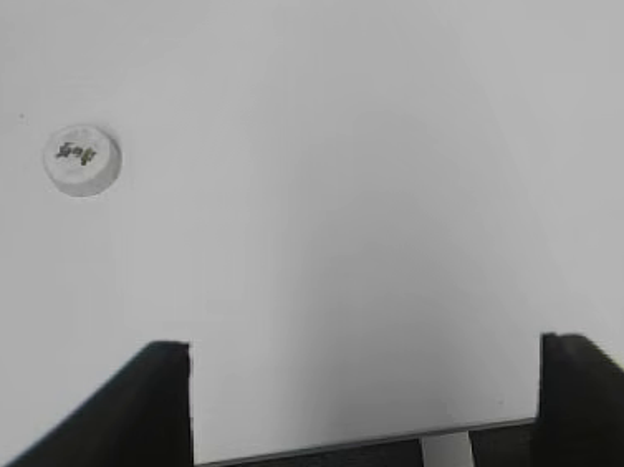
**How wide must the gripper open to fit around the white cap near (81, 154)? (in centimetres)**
roughly 3.0 cm

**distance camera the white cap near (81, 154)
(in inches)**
Estimated at 13.9 in.

